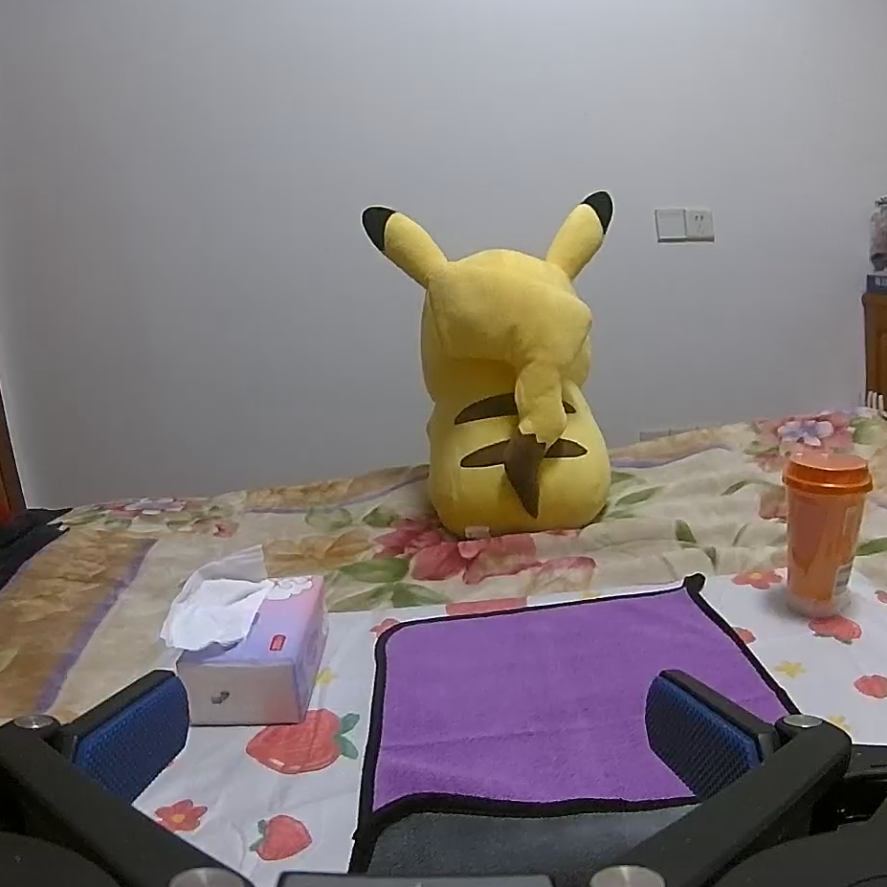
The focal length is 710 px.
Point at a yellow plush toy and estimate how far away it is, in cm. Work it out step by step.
Pixel: (519, 452)
Opposite edges: (490, 250), (509, 532)
Size in the image = √((509 - 490)² + (532 - 250)²) = 283 px
Actual size ≈ 35.1 cm
Distance from the camera = focal length · actual size / size in the image = 710 · 35.1 / 283 = 88.1 cm
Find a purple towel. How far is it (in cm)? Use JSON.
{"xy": [513, 707], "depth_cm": 49.1}
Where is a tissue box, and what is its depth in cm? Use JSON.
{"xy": [258, 680], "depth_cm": 49.0}
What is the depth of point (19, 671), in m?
0.593
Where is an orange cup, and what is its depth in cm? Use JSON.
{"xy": [827, 491], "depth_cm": 51.8}
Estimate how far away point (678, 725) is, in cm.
12.1
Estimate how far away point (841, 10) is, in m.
1.497
